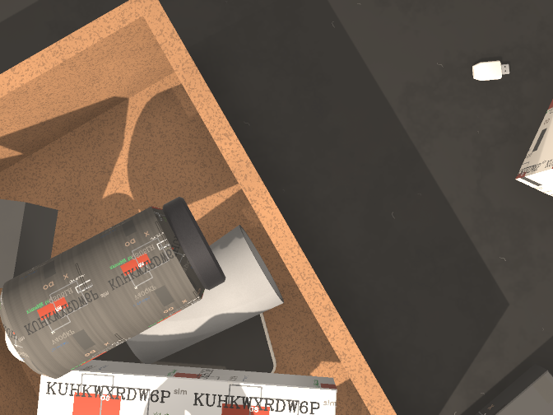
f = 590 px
nearer of the jar at pixel x=108, y=289 and the plug at pixel x=490, y=70:
jar
nearer of the spot at x=550, y=258 and the cup at pixel x=216, y=303:
cup at pixel x=216, y=303
nearer of the spot at x=4, y=324 and the spot at x=164, y=146:
spot at x=4, y=324
nearer of the spot at x=128, y=61 and the spot at x=164, y=277:
spot at x=164, y=277
nearer of the spot at x=151, y=277 and the spot at x=226, y=291:
spot at x=151, y=277
